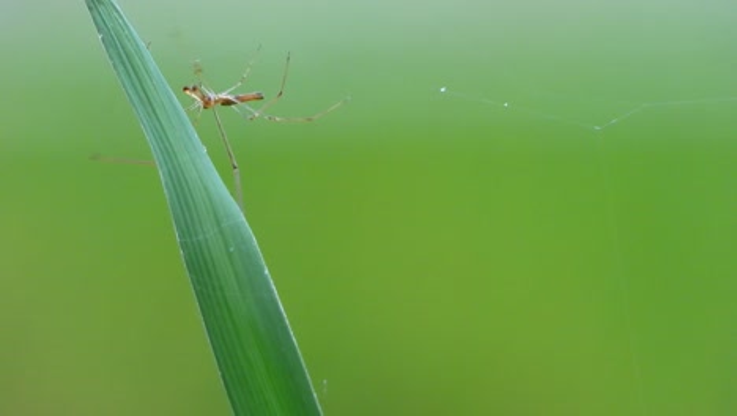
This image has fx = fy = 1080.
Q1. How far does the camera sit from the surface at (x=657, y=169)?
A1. Roughly 118 mm

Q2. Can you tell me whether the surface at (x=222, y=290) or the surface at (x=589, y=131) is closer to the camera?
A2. The surface at (x=222, y=290)

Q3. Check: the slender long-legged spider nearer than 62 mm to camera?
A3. No

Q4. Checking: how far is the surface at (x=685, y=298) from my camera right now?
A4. Roughly 116 mm

